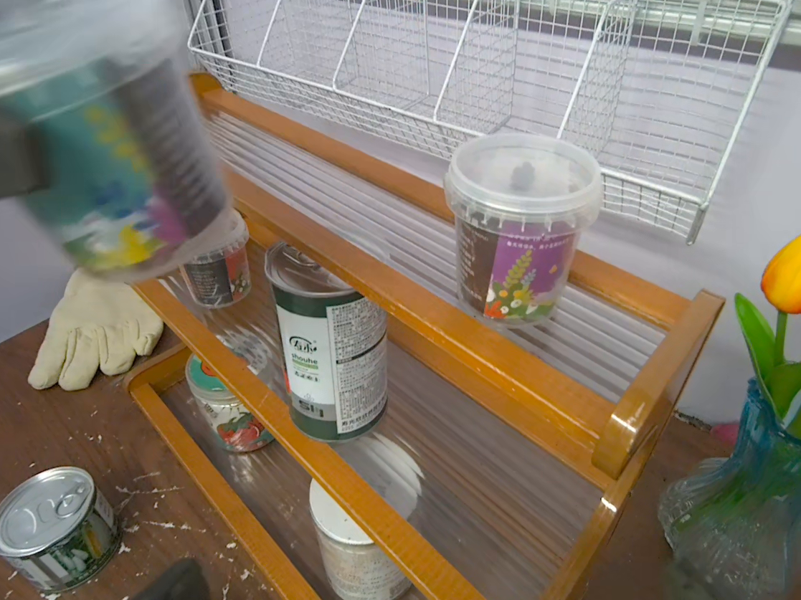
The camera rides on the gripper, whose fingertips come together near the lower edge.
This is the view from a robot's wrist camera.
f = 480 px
> What is the distance between the camera and the short tin can located at column 52, row 526? Tell me briefly.
About 39.3 centimetres.
> Fingertips to the white-lidded jar located at column 521, row 186, what's the distance? Tell me briefly.
About 15.1 centimetres.
> Left or right: which way must the jaws travel to line up with the short tin can located at column 52, row 526? Tell me briefly.
Looks like left.
